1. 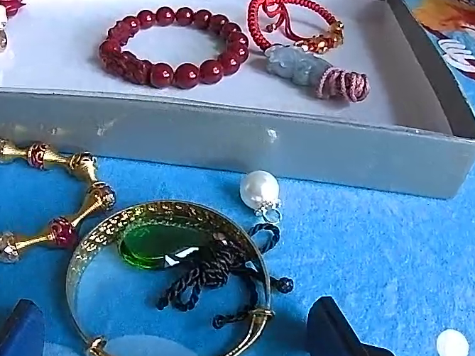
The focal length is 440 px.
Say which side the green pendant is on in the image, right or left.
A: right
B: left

B

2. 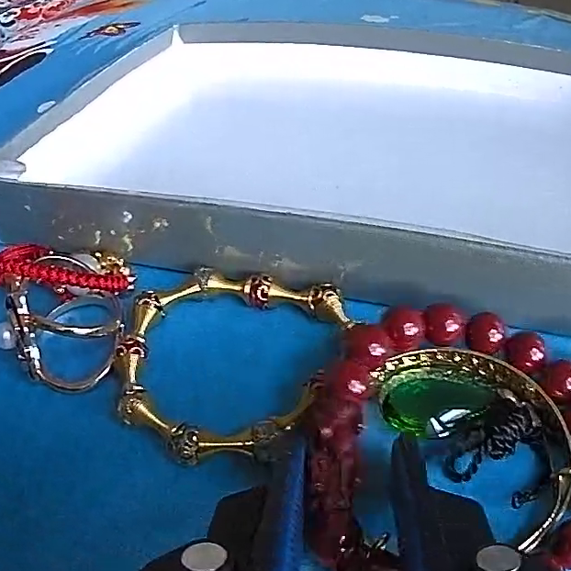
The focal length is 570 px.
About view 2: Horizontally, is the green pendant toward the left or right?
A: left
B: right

B

